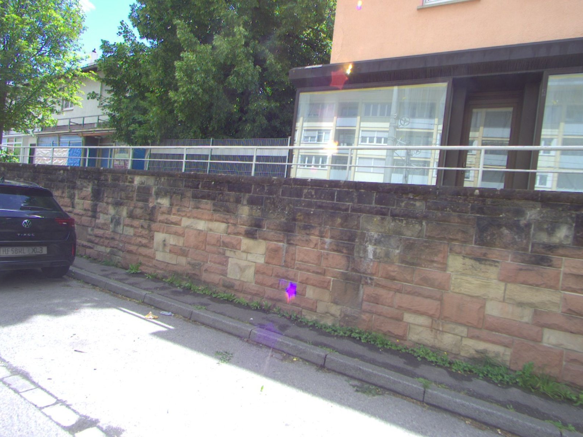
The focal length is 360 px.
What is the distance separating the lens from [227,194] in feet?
18.3

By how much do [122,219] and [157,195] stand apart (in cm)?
110

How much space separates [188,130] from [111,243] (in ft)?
15.8

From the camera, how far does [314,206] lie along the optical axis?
4748mm

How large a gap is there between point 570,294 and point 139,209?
6.52 m

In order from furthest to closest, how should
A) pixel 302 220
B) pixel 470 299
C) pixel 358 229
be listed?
pixel 302 220, pixel 358 229, pixel 470 299

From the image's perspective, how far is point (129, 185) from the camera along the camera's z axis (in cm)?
693

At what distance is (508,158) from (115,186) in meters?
7.83

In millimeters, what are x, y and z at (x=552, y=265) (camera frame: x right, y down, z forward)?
(2501, 436, 3401)

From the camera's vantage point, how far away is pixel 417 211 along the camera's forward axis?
13.4 ft

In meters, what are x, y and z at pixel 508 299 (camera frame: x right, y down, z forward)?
(2.20, 0.79, 3.58)

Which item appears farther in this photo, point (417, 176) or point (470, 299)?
point (417, 176)

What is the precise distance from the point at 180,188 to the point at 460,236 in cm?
447

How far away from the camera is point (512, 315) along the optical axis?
11.6 feet

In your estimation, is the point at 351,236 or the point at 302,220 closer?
the point at 351,236

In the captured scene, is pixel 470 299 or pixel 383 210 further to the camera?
pixel 383 210

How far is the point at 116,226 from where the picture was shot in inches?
278

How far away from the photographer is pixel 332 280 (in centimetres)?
459

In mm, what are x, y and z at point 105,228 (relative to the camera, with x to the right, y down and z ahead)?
(-3749, 195, 7308)

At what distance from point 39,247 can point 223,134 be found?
222 inches

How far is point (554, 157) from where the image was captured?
6202mm

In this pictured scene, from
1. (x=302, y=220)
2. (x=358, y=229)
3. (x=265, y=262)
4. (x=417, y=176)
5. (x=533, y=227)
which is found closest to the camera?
(x=533, y=227)

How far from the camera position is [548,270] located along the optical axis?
3.41m
